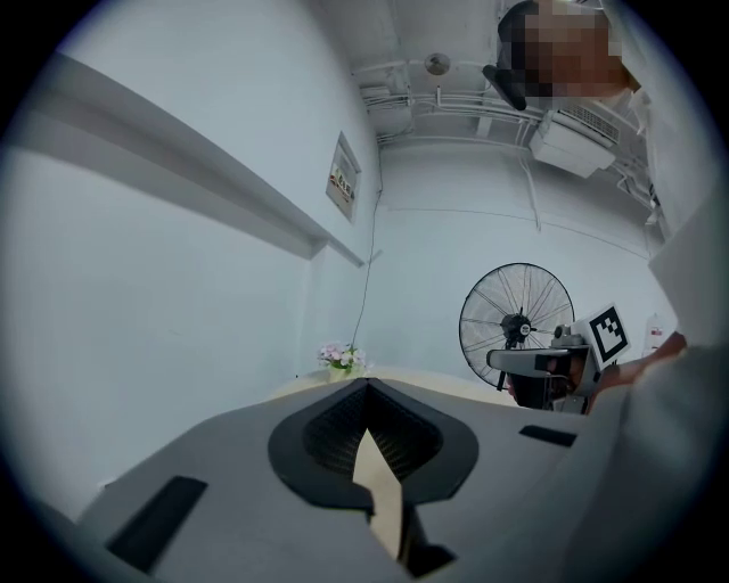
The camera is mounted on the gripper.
Seen from the camera, the point at 374,359 lies at a depth of 163 cm.
Measured from the camera, the point at 466,212 is 149 cm away.
Of the point at 215,272 and the point at 409,207, the one nearer the lens is the point at 215,272.
